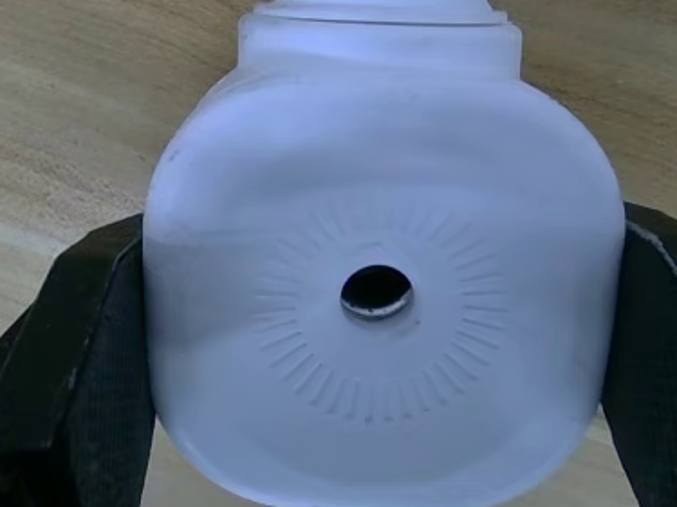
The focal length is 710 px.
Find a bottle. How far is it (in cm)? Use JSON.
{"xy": [385, 224], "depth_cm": 8.0}
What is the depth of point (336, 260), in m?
0.081
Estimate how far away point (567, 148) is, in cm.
7.8
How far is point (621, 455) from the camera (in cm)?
8.3
